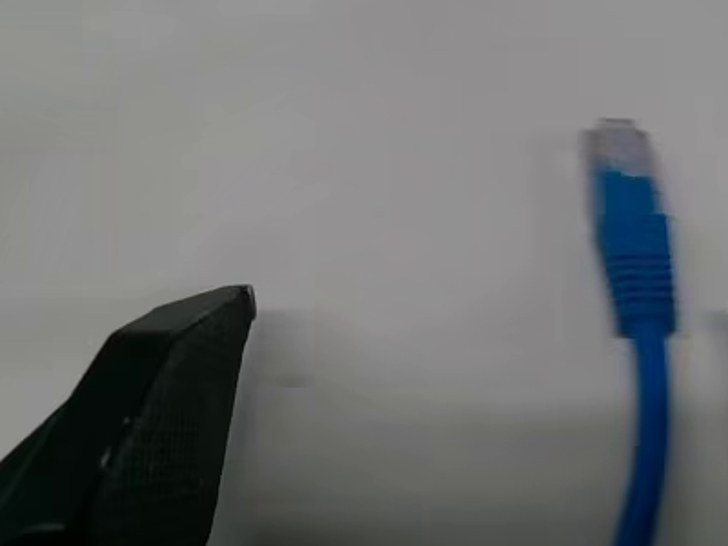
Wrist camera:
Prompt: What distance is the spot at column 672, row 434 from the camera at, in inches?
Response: Maybe 4.0 in.

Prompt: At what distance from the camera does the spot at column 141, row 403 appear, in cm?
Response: Close to 6.8 cm.

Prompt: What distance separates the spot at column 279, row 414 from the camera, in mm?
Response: About 105 mm from the camera.

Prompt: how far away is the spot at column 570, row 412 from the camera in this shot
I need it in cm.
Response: Roughly 10.4 cm.

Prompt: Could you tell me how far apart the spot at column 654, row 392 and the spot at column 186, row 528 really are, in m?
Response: That's roughly 0.067 m.

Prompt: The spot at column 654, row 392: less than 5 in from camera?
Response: Yep.

